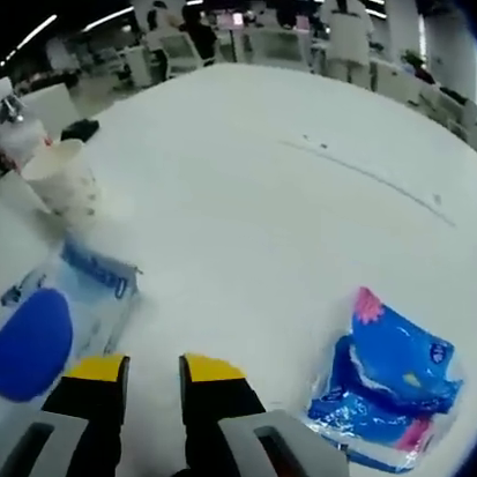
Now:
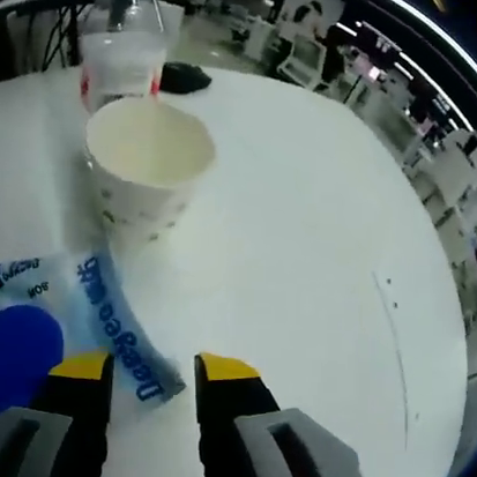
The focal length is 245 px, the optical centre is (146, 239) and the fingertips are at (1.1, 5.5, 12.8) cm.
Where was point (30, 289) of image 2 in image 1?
[37, 283]
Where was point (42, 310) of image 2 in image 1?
[47, 287]
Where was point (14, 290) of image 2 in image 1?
[27, 291]
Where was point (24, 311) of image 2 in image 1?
[37, 294]
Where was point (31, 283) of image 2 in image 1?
[36, 279]
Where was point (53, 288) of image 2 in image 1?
[50, 273]
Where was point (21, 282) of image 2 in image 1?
[30, 283]
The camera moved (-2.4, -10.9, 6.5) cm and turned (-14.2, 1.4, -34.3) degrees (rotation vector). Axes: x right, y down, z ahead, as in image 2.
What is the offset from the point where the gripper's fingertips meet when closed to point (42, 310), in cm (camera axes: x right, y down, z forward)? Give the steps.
Same point in image 1: (47, 287)
Lens distortion: large, but it has little effect on this depth
Corrected for the turn = (47, 287) rotated by (14.2, -1.4, 34.3) degrees = (47, 162)
Shift in y = 162 - 310 = -148 px
Pixels from centre = 162 - 239 = -77 px
Depth = (focal length * move down - pixels from centre * move ahead) / shift = (245 * (-10.9) - (-77) * 6.5) / (-148) = (-2670.5 - (-500.5)) / (-148) = -2170 / (-148) = 14.7 cm
Right of the camera: about -6.9 cm
Down from the camera: about 4.7 cm
From the fingertips = (right, down, depth) - fingertips = (-6.9, 4.7, 14.7) - (1.1, 5.5, 12.8) = (-8.0, -0.8, 1.9) cm
Is that point where the fingertips would close? no
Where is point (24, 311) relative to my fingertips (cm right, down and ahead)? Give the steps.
Same point in image 1: (37, 294)
Lens distortion: too large to triangulate
Estimated depth: about 13.4 cm
Right of the camera: about -7.6 cm
Down from the camera: about 4.4 cm
From the fingertips = (right, down, depth) - fingertips = (-7.6, 4.4, 13.4) - (1.1, 5.5, 12.8) = (-8.7, -1.1, 0.6) cm
Is that point where the fingertips would close? no
